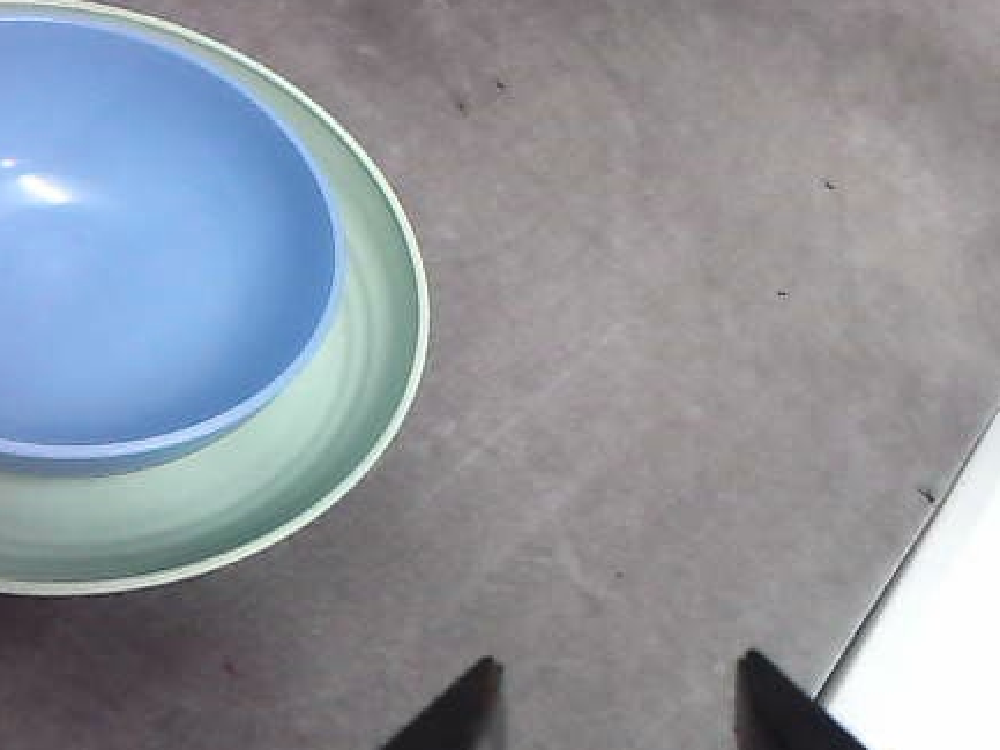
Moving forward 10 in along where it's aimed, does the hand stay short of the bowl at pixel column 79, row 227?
No
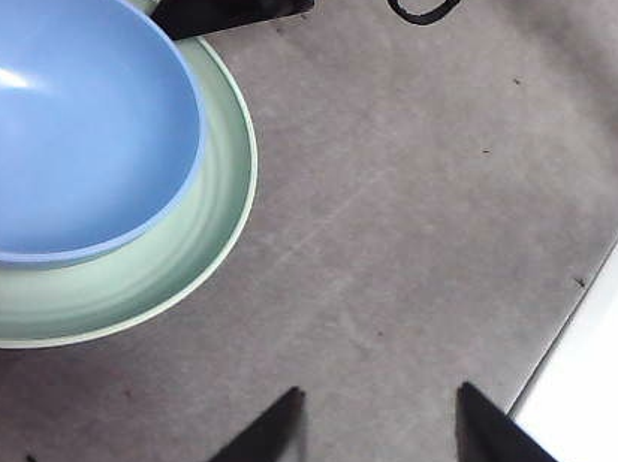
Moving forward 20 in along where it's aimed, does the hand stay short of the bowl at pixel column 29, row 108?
No
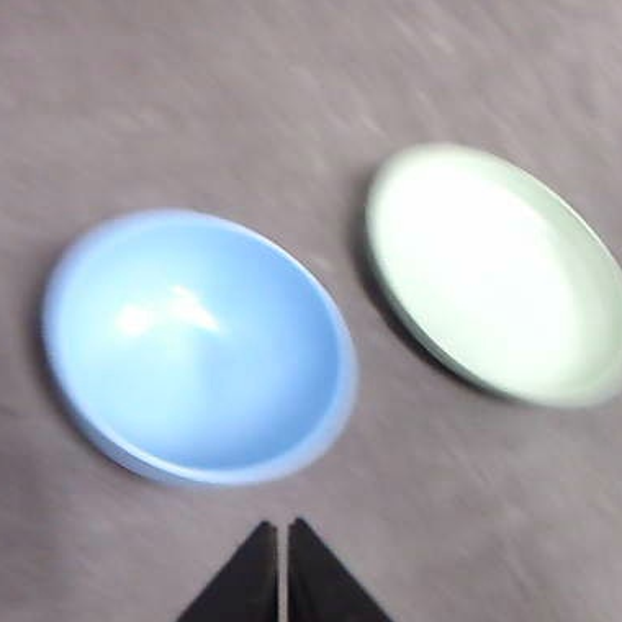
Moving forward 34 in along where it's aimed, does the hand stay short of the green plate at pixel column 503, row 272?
No
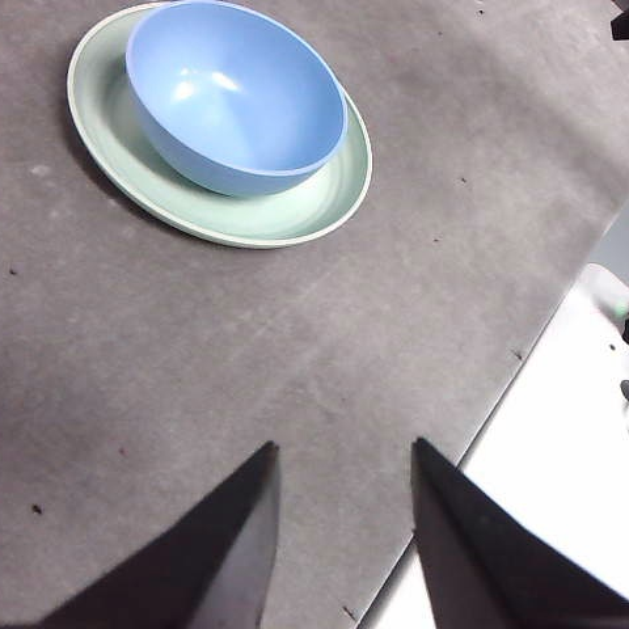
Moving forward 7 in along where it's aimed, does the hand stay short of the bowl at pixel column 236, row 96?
Yes
